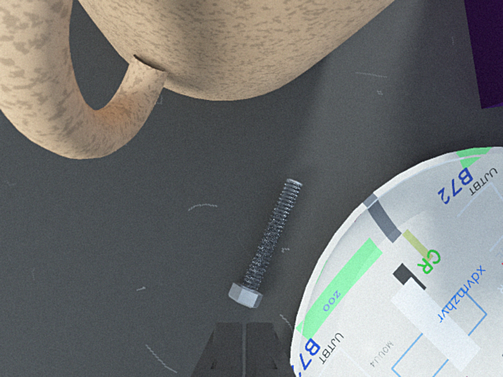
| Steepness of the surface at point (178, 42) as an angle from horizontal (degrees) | 88 |
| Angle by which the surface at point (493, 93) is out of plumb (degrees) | 0 |
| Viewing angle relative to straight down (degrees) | 9 |
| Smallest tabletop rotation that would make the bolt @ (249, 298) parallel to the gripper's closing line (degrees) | 66 |
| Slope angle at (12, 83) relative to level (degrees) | 71 |
